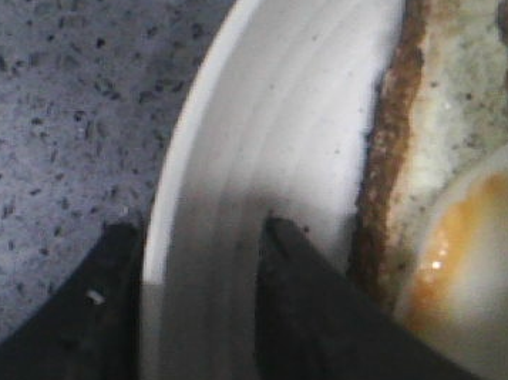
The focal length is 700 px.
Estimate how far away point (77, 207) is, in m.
0.125
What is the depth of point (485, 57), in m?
0.119
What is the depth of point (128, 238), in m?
0.110
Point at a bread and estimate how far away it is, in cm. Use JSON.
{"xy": [443, 118], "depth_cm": 11.6}
